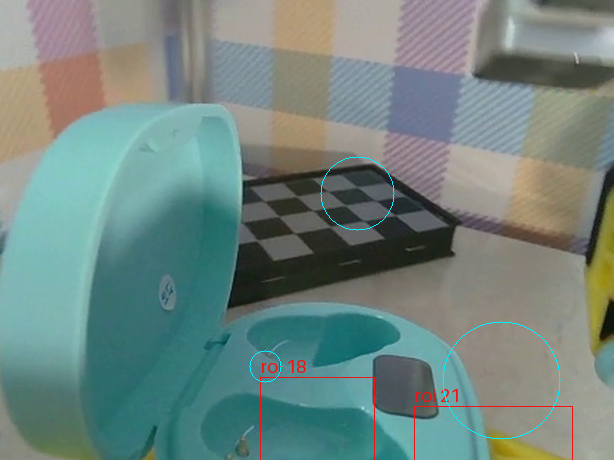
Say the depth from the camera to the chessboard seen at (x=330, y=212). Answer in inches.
23.6 inches
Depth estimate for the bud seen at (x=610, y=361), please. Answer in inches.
6.5 inches
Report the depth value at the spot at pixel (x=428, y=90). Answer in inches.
28.1 inches
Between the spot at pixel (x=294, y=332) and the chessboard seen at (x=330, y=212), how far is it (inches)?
20.1 inches
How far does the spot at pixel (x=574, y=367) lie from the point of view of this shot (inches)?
17.9 inches
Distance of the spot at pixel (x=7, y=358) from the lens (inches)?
2.0 inches
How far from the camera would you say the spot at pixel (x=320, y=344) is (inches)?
3.7 inches
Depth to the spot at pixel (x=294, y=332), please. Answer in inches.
3.6 inches
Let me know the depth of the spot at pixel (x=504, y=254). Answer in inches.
24.6 inches
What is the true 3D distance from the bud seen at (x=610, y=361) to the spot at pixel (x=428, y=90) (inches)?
23.4 inches
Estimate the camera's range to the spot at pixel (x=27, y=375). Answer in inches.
2.0 inches
